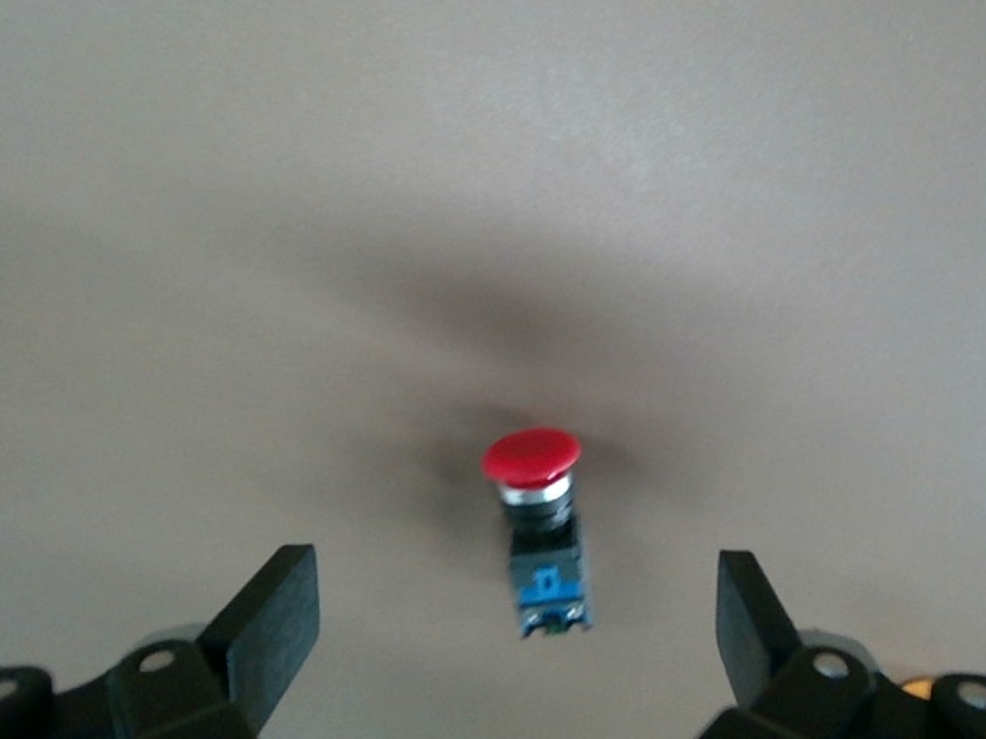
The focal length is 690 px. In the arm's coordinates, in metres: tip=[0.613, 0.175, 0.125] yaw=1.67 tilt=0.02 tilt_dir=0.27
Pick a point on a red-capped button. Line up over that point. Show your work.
Red-capped button: at (531, 457)
Going straight down, the gripper lands at: (538, 421)
Gap right in the image ≈ -0.003 m
Gap up in the image ≈ -0.009 m
Image right, in the arm's axes = (cos(yaw), sin(yaw)) = (cos(1.67), sin(1.67)) = (-0.099, 0.995)
Image up, in the arm's axes = (-sin(yaw), cos(yaw)) = (-0.995, -0.099)
Move = gap right · image right + gap up · image up = -0.003 · (-0.099, 0.995) + (-0.009) · (-0.995, -0.099) = (0.009, -0.002) m
New position = tip + move = (0.613, 0.175) + (0.009, -0.002) = (0.622, 0.173) m
Length of the move = √(0.009² + (-0.002)²) = 0.009 m
Lined up before moving (within 0.02 m)? 0.009 < 0.02, so yes
